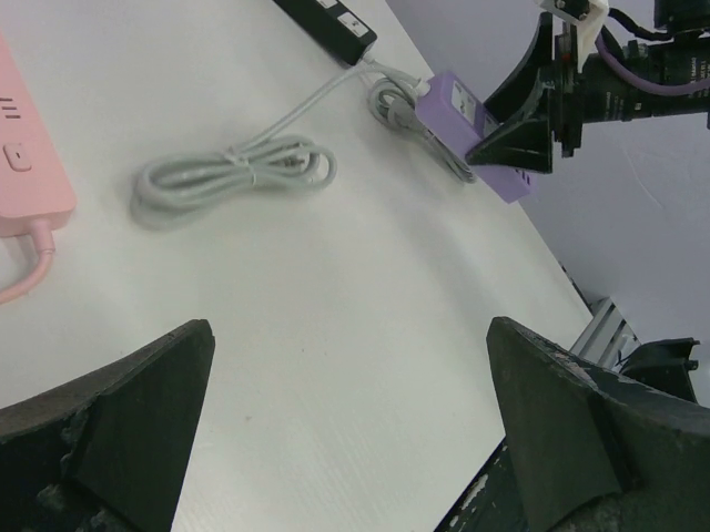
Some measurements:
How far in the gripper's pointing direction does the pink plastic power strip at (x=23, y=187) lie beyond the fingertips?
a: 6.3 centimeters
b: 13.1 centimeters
b
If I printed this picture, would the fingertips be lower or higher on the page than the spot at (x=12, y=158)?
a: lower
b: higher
a
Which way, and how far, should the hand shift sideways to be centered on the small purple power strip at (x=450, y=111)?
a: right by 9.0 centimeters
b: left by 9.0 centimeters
a
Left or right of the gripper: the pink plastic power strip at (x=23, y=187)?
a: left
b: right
a
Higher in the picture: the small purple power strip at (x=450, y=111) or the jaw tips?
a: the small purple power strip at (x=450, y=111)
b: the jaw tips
a
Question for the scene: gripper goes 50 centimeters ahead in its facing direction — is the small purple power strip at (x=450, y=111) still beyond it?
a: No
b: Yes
a
